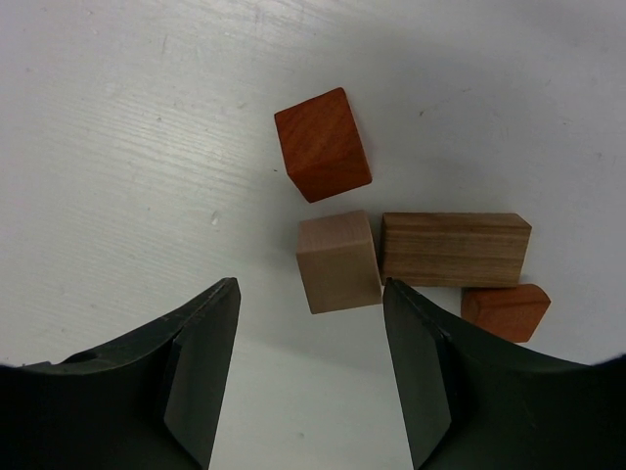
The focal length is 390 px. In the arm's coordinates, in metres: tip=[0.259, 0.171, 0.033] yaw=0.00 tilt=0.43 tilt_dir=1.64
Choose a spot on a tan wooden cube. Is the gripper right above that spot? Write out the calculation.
Tan wooden cube: pixel (335, 254)
Going straight down, the gripper lands at: (309, 287)
Error right in the image ~ 0.010 m
Error up in the image ~ 0.014 m
Image right, in the arm's axes = (cos(yaw), sin(yaw)) = (cos(0.00), sin(0.00)) = (1.000, 0.000)
Image up, in the arm's axes = (-sin(yaw), cos(yaw)) = (0.000, 1.000)
Move = error right * image right + error up * image up = 0.010 * (1.000, 0.000) + 0.014 * (0.000, 1.000) = (0.010, 0.014) m
New position = tip + move = (0.259, 0.171) + (0.010, 0.014) = (0.269, 0.185) m
Distance to move = sqrt(0.010**2 + 0.014**2) = 0.017 m
Lined up (within 0.02 m)? 0.017 < 0.02, so yes
